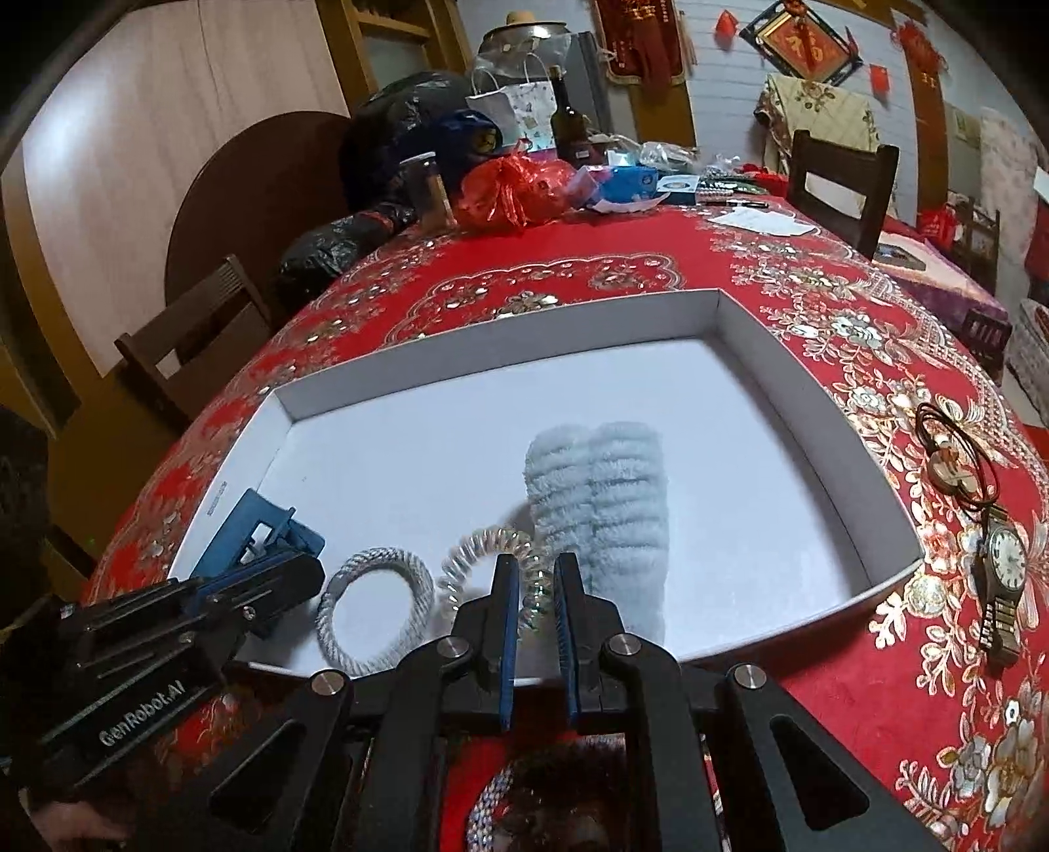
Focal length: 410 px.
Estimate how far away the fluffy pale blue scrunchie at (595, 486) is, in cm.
13.3
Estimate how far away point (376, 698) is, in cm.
6.7
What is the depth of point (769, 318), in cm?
25.5
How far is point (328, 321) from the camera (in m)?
0.470
